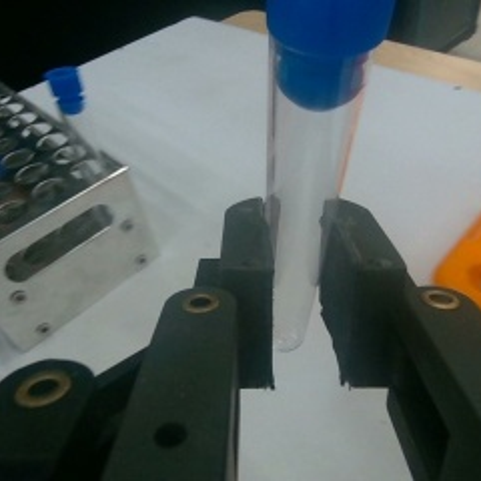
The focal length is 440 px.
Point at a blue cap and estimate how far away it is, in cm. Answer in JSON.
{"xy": [63, 77], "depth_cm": 21.2}
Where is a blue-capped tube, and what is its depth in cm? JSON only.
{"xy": [329, 33], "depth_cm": 5.2}
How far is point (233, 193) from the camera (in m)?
0.334
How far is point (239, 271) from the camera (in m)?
0.076
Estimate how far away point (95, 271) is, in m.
0.262
